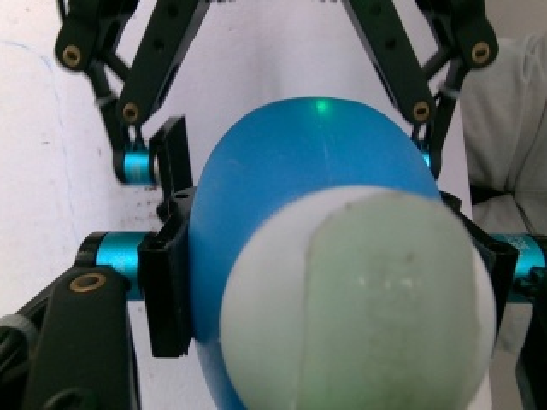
**Give the depth of the point at [482, 197] relative to the camera. (Unit: metres) Round it.**
around 0.49 metres

**What distance separates the point at [520, 195] from the camera (metres)? Round it.**
around 0.44 metres

**How much is the distance from the point at [349, 380] to the point at [175, 228] (metres)? Round it.**
around 0.05 metres

**What distance separates the point at [175, 228] from the camera (metres)? Round it.**
around 0.09 metres

**What's the depth to the point at [544, 183] (metres)? Round it.**
around 0.41 metres

